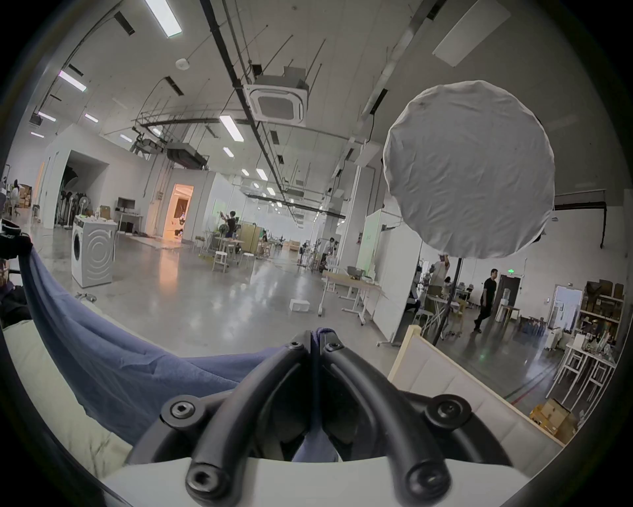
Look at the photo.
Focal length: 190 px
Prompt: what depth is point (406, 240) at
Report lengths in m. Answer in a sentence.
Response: I'd say 2.64 meters.

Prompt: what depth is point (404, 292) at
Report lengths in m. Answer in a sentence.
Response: I'd say 2.34 meters.

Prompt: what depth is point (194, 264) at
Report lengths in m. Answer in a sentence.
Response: I'd say 4.06 meters.

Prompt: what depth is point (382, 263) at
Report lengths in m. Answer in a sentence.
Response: I'd say 3.42 meters.

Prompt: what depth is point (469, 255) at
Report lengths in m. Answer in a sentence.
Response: I'd say 0.72 meters.

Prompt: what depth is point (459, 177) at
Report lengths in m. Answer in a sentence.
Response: I'd say 0.58 meters.

